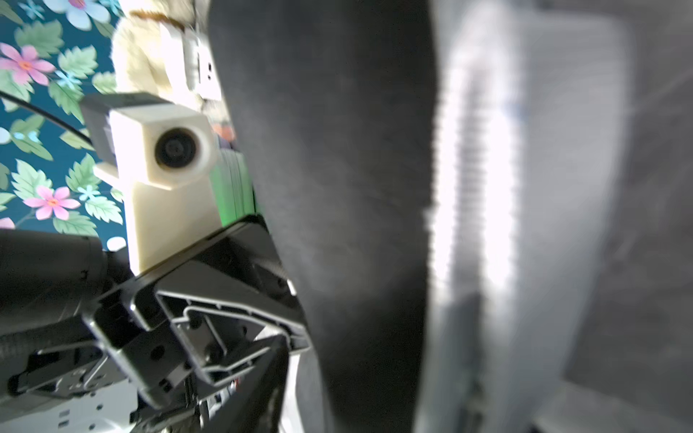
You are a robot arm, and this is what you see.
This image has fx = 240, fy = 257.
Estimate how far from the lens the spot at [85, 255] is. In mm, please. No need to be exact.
about 157 mm

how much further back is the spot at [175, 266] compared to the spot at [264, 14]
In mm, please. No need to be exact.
about 77 mm

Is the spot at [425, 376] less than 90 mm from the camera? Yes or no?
yes

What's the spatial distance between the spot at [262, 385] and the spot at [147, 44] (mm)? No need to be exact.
about 524 mm

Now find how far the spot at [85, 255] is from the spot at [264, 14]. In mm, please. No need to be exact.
about 199 mm

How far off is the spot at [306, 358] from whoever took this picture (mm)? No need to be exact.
about 116 mm

